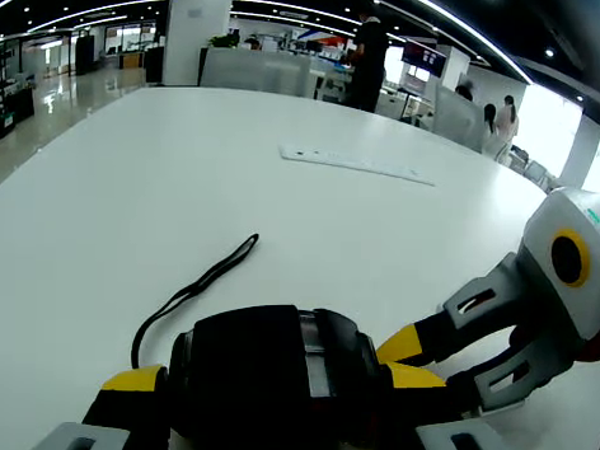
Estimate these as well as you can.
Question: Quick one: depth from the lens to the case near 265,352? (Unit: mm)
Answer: 74 mm

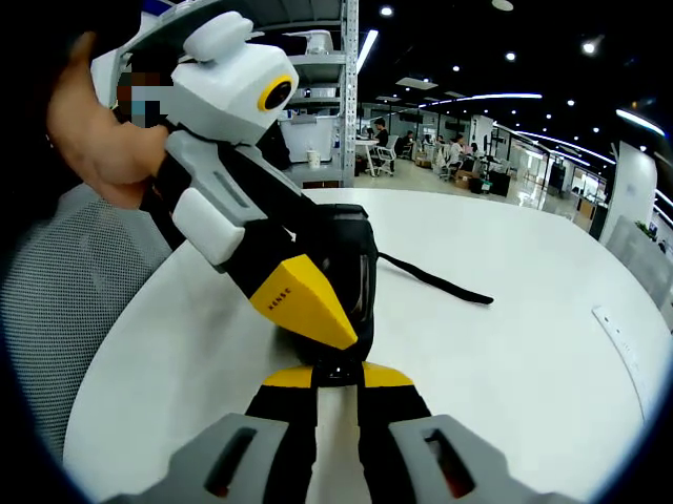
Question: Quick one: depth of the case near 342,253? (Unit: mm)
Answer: 106 mm

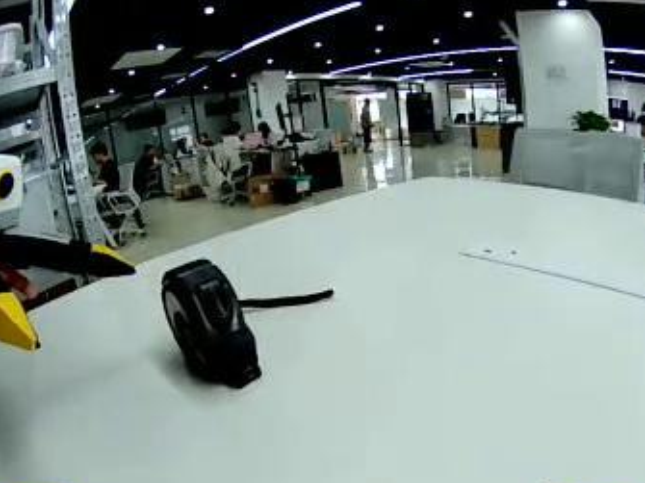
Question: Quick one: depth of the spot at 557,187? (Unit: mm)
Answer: 1075 mm

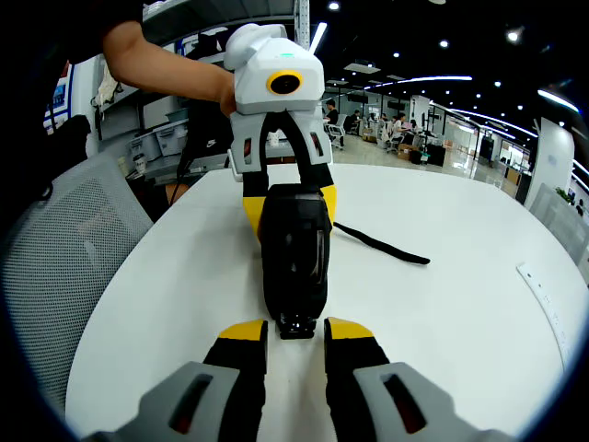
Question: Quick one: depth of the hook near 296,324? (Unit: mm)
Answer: 122 mm

